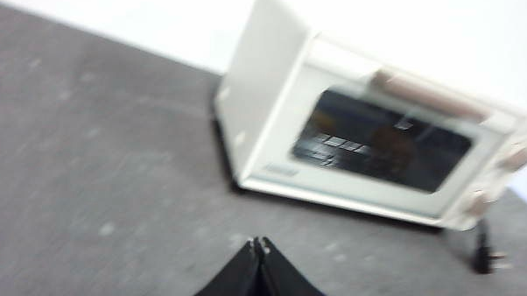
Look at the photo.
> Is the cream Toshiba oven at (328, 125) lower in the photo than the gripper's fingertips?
No.
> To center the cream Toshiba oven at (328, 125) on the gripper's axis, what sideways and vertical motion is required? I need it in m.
Move the gripper 0.072 metres right and 0.030 metres down.
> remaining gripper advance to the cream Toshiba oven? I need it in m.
Something like 0.301 metres.
